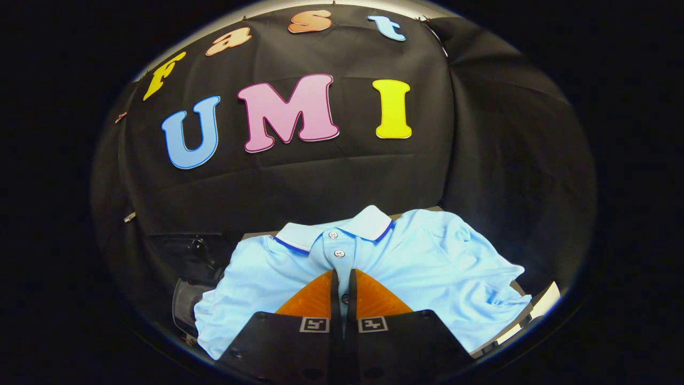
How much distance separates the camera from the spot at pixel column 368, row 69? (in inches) 19.5 inches
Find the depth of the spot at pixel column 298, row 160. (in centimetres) 62.8 centimetres
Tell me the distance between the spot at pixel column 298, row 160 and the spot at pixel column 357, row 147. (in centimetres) 23.4 centimetres
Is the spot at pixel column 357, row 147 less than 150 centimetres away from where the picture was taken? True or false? true
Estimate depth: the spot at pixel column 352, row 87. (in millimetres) 530 millimetres
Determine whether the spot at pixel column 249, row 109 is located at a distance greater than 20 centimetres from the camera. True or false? true
